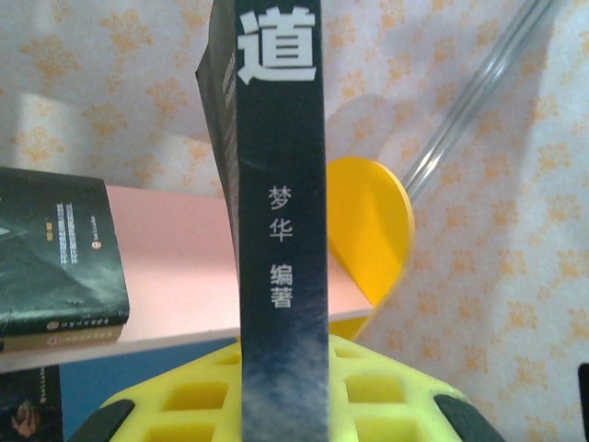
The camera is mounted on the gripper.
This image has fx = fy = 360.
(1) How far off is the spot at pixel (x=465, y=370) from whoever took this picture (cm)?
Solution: Approximately 69.7 centimeters
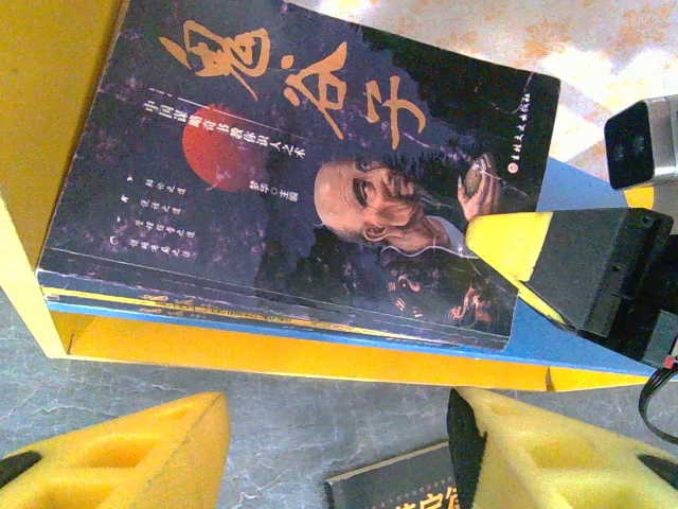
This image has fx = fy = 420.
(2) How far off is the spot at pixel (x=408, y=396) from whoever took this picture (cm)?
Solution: Approximately 39.6 centimeters
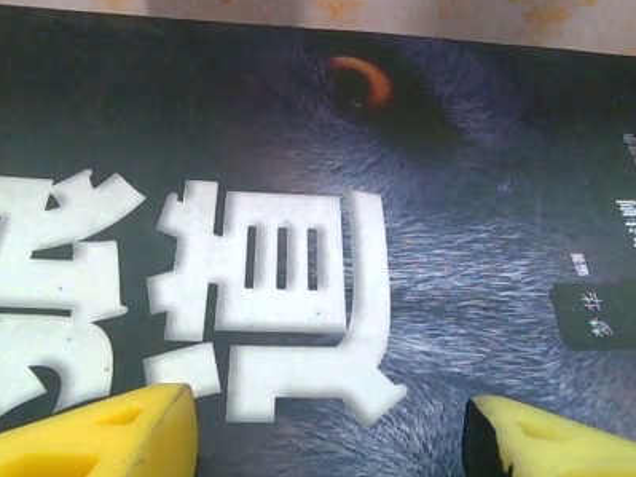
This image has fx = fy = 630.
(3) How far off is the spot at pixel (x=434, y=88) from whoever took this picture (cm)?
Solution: Approximately 14.5 centimeters
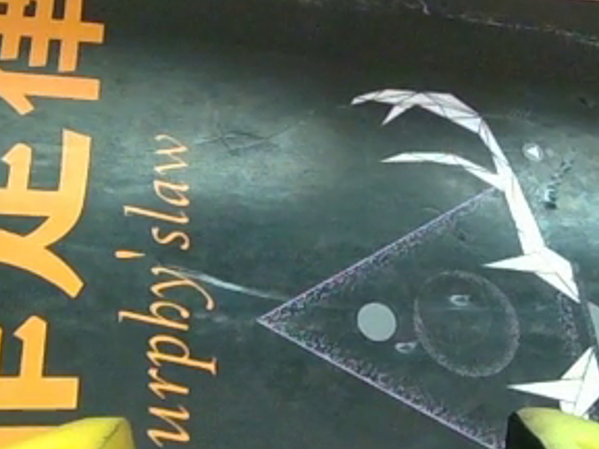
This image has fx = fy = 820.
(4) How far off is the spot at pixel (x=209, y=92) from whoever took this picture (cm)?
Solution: Approximately 13.2 centimeters
